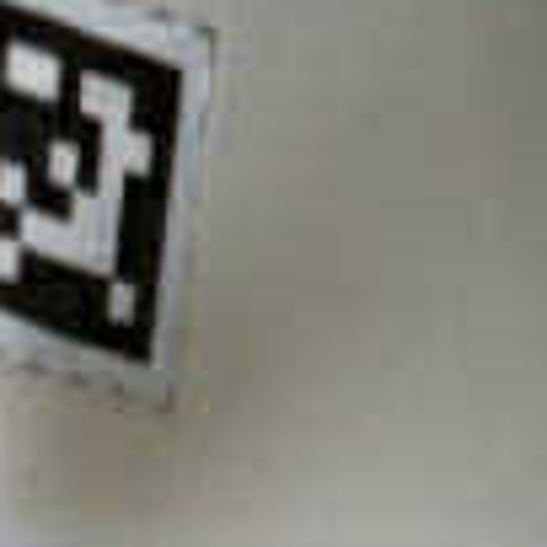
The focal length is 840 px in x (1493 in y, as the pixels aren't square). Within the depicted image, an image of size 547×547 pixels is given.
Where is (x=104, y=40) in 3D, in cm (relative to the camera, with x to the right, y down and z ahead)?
(-1.7, -1.3, 8.3)

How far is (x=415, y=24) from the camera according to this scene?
0.274ft

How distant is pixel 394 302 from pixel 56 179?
36mm

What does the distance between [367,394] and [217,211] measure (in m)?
0.020

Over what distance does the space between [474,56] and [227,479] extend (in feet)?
0.123

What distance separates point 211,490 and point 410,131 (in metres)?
0.032

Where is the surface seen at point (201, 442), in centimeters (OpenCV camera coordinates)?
(-0.8, 1.1, 9.4)

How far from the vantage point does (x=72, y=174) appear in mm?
87

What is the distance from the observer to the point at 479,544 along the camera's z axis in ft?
0.320

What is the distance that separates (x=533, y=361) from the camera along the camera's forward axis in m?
0.092

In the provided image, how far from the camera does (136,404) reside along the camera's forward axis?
93mm

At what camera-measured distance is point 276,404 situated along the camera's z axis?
0.307 ft

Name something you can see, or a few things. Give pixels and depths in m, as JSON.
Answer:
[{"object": "tagged panel", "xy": [190, 190], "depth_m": 0.087}]

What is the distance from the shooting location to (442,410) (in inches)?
3.69

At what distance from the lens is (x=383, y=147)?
0.284 ft
